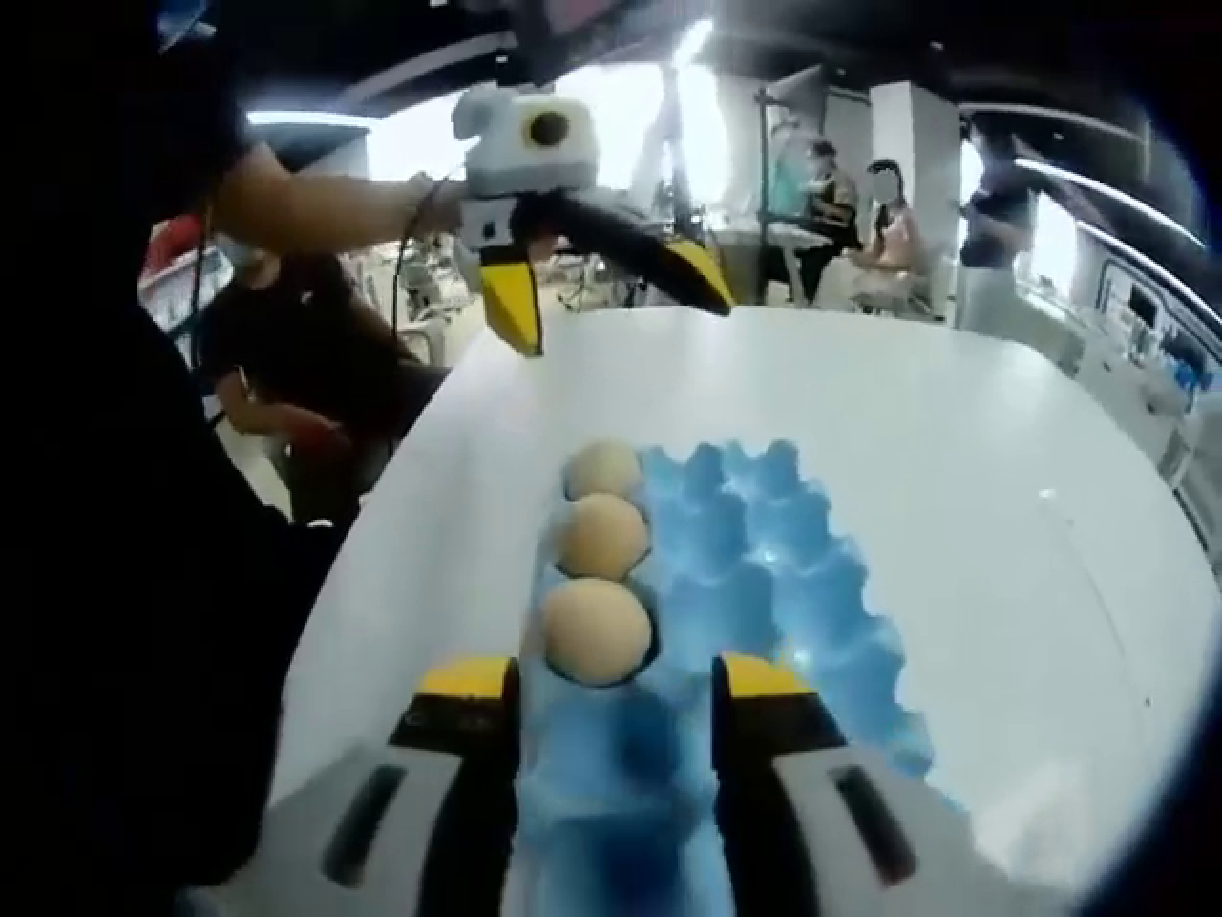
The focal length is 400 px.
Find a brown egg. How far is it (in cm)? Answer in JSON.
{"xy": [604, 467], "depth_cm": 20.1}
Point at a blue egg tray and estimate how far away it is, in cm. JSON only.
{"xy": [745, 572], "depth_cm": 15.6}
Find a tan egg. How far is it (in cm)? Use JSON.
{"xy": [596, 625], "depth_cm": 12.8}
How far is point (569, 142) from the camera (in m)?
0.174
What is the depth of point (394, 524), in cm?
24.1
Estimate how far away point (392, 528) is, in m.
0.238
